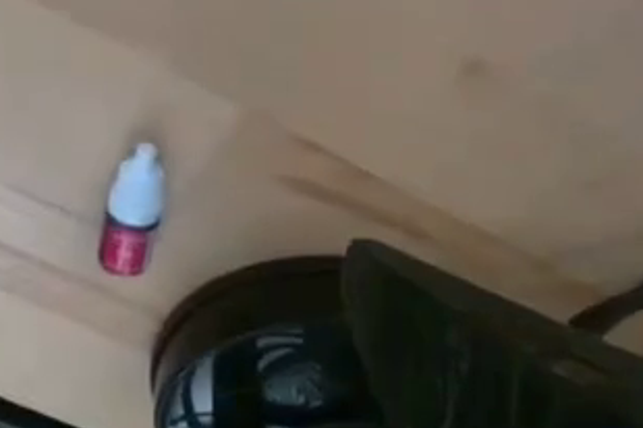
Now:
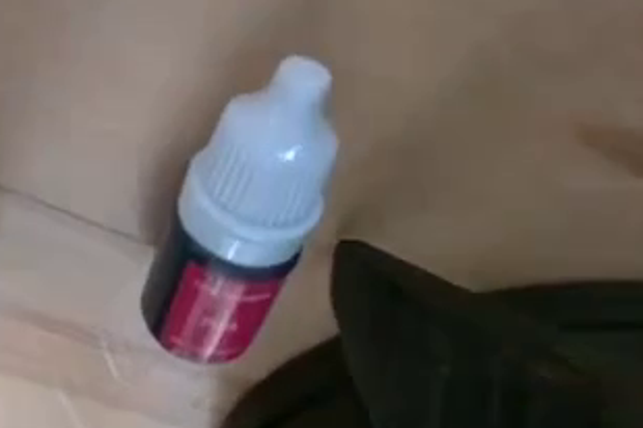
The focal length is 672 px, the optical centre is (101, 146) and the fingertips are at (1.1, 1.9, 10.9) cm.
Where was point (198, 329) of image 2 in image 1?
[116, 257]
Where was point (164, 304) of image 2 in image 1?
[102, 247]
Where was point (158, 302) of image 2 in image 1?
[100, 247]
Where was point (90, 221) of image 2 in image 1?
[68, 210]
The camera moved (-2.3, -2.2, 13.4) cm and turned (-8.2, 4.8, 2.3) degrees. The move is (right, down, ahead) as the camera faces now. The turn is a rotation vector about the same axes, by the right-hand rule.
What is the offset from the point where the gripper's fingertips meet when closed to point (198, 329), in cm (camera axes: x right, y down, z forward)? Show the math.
Match in image 1: (116, 257)
Lens distortion: small
Without the rotation = (116, 257) rotated by (8.2, -4.8, -2.3) degrees = (62, 160)
Shift in y = 160 − 329 = -169 px
Pixels from centre = 160 − 146 = 14 px
Depth = (focal length × move down − pixels from centre × move ahead) ÷ shift = (672 × (-2.2) − 14 × 13.4) ÷ (-169) = (-1478.4 − 187.6) ÷ (-169) = -1666 ÷ (-169) = 9.9 cm
Right of the camera = (x − centre x) × depth ÷ focal length = (198 − 101) × 9.9 ÷ 672 = 1.4 cm
Down from the camera = (y − centre y) × depth ÷ focal length = (329 − 146) × 9.9 ÷ 672 = 2.7 cm
Offset = (right, down, depth) − fingertips = (1.4, 2.7, 9.9) − (1.1, 1.9, 10.9) = (0.3, 0.8, -1.0) cm
Between the fingers? yes
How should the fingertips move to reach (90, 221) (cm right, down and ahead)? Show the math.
Match in image 1: (68, 210)
Lens distortion: small
Without the rotation = (68, 210) rotated by (8.2, -4.8, -2.3) degrees = (12, 116)
Shift in y = 116 − 221 = -105 px
Pixels from centre = 116 − 146 = -30 px
Depth = (focal length × move down − pixels from centre × move ahead) ÷ shift = (672 × (-2.2) − (-30) × 13.4) ÷ (-105) = (-1478.4 − (-402)) ÷ (-105) = -1076.4 ÷ (-105) = 10.3 cm
Right of the camera = (x − centre x) × depth ÷ focal length = (90 − 101) × 10.3 ÷ 672 = -0.2 cm
Down from the camera = (y − centre y) × depth ÷ focal length = (221 − 146) × 10.3 ÷ 672 = 1.1 cm
Offset = (right, down, depth) − fingertips = (-0.2, 1.1, 10.3) − (1.1, 1.9, 10.9) = (-1.3, -0.8, -0.6) cm
Between the fingers? yes
